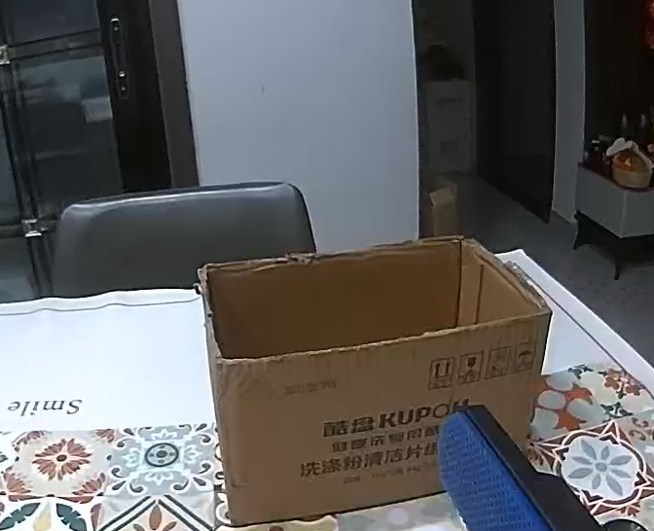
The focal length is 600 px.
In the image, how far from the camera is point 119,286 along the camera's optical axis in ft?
2.66

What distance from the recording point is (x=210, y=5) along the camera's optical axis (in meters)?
1.34

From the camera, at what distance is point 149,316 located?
0.72 metres

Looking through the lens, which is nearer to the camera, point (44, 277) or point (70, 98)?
point (70, 98)

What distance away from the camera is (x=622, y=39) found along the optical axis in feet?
7.65

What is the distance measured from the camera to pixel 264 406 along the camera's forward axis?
1.199 feet

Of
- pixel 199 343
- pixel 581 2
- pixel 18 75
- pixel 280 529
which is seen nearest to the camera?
pixel 280 529

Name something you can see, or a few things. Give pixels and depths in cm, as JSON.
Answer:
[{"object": "open brown cardboard box", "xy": [381, 377], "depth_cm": 37.6}]

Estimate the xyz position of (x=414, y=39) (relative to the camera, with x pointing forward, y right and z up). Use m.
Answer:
(1.475, 0.246, 0.578)

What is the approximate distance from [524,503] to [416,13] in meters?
1.54

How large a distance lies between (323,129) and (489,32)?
2.30 metres

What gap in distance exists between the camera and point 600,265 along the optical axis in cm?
247.4

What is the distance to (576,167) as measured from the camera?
2.56 metres

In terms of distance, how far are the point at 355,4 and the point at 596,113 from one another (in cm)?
157.8

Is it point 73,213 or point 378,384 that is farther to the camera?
point 73,213

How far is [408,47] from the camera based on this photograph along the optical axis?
1.48 meters

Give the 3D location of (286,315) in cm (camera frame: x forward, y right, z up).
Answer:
(50.6, -3.4, -4.2)

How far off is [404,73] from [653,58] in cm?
166.4
